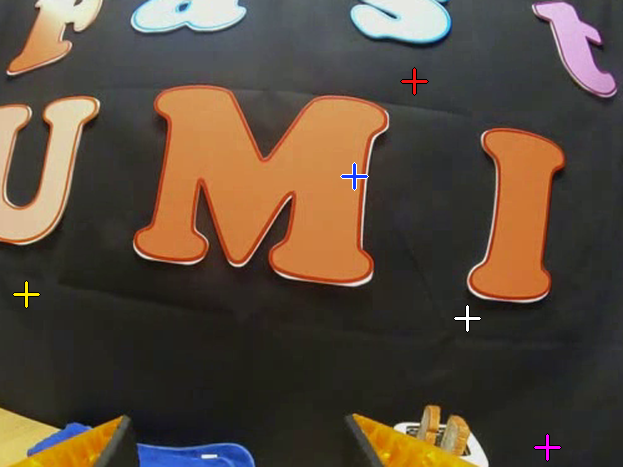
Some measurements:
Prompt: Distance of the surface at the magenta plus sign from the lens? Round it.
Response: 49 cm.

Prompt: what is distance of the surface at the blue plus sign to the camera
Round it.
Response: 55 cm.

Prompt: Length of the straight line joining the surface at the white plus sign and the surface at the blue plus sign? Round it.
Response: 27 cm.

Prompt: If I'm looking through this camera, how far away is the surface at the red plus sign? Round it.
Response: 58 cm.

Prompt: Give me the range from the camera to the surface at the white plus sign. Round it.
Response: 52 cm.

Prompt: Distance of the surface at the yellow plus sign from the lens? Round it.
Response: 54 cm.

